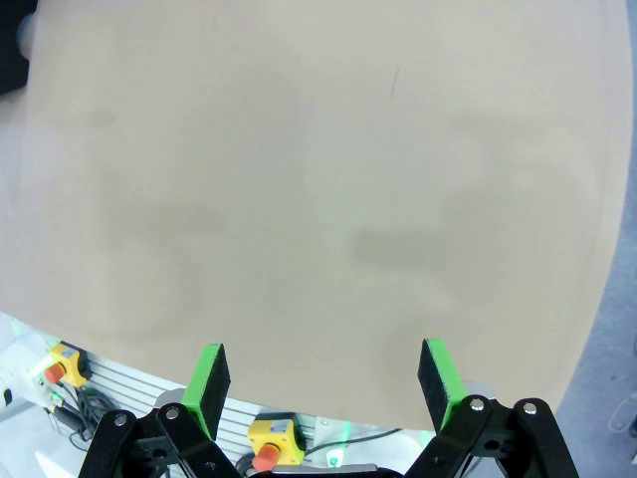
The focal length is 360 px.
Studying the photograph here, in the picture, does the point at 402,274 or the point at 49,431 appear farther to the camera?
the point at 49,431

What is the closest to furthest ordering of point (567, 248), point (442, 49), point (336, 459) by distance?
point (442, 49) → point (567, 248) → point (336, 459)

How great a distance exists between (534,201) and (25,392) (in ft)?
3.241

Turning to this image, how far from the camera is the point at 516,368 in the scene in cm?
32.9

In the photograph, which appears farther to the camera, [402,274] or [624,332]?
[624,332]

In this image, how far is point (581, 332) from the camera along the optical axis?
30.4 centimetres

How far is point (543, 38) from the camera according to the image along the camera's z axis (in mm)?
241

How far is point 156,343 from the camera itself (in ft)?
1.346

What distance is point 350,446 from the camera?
52.2 centimetres

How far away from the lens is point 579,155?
0.862 ft

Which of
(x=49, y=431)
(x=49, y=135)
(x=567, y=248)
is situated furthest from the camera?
(x=49, y=431)

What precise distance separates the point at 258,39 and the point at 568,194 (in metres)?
0.318

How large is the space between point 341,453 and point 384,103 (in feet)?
1.706

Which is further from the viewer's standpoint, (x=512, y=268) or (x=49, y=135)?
(x=49, y=135)

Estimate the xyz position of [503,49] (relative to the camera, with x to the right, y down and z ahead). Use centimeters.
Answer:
(16.0, -17.1, 25.4)

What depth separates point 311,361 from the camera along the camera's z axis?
371 millimetres

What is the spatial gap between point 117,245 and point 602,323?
1597 mm

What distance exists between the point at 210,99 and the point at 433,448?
1.093 feet

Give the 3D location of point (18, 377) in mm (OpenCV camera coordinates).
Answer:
(-669, 293, 565)

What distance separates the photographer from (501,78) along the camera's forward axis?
10.32 inches

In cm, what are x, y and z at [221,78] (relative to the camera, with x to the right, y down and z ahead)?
(-9.2, -15.8, 30.9)

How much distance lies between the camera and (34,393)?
0.604 m

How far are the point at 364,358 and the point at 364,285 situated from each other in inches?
3.18
